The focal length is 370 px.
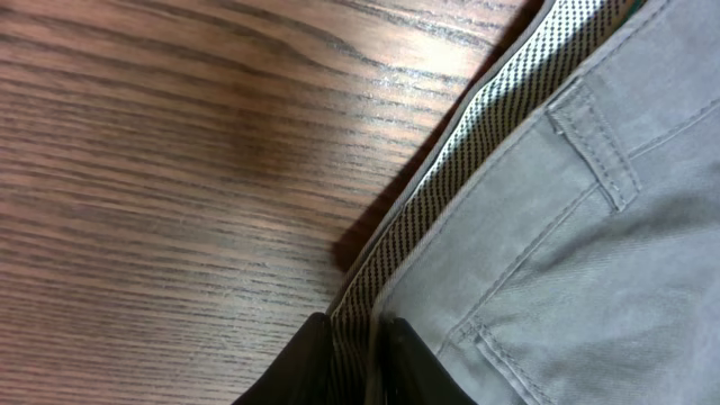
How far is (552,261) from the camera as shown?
0.384 feet

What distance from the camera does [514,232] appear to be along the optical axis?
112 millimetres

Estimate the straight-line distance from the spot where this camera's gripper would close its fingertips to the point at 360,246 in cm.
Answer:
3.5

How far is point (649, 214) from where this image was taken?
0.119m

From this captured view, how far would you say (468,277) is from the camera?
0.113 metres

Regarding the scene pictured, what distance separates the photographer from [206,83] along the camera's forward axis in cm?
10.5

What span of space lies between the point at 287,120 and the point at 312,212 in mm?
30

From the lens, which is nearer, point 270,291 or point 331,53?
point 331,53

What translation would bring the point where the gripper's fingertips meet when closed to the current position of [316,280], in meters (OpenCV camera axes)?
(-0.015, -0.007, 0.032)

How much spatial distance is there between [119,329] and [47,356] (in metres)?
0.028

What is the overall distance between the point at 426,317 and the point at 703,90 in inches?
4.24

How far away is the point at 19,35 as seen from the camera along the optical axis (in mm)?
97

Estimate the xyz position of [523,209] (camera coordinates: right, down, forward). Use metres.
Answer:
(0.049, 0.002, 0.111)

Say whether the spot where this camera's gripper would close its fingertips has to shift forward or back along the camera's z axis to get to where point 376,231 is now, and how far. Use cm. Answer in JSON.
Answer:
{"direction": "forward", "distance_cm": 1.8}

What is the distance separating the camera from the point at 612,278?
0.123 meters

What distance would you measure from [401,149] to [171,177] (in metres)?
0.072

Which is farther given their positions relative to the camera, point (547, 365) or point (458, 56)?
point (547, 365)

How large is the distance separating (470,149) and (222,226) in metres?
0.081

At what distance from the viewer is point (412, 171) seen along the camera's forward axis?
4.40 inches

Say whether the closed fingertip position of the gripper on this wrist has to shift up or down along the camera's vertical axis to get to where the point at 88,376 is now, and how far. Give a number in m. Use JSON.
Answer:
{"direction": "down", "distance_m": 0.029}

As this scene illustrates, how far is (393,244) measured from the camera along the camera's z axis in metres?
0.108

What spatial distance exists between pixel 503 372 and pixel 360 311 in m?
0.062

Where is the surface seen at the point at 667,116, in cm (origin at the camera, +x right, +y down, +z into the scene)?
(9.3, -2.6, 11.0)

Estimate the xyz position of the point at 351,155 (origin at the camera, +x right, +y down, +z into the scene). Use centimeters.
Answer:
(-0.3, -1.5, 11.5)

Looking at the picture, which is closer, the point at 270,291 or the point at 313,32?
the point at 313,32
